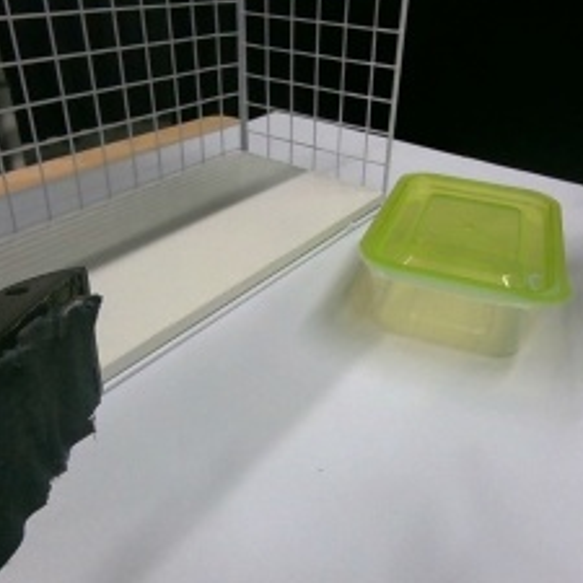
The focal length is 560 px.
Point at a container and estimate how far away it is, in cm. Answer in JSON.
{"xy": [467, 239], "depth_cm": 34.1}
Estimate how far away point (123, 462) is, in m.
0.239
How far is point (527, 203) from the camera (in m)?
0.389
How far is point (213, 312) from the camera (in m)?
0.328
